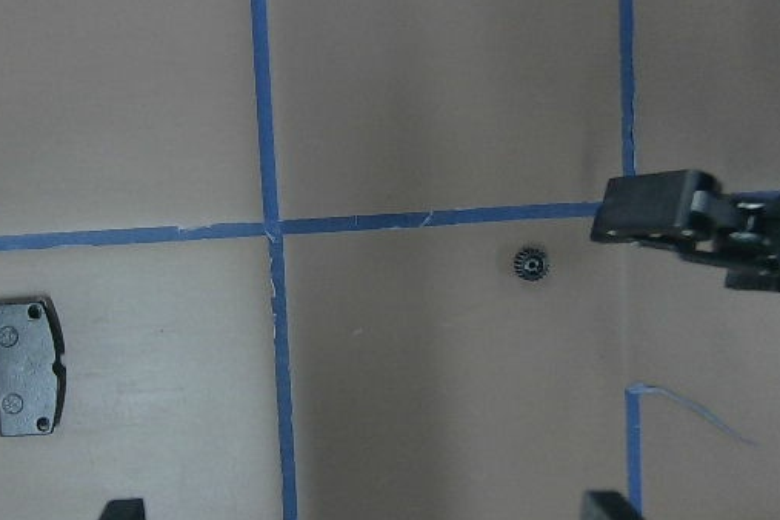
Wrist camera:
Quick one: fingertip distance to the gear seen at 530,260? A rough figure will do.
35cm.
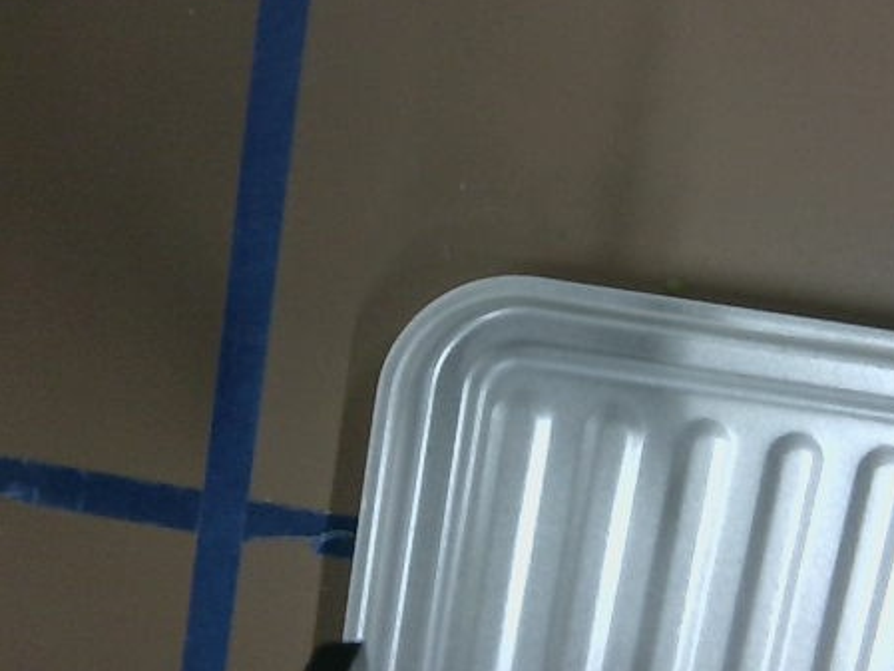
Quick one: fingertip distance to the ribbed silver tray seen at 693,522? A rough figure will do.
5cm.
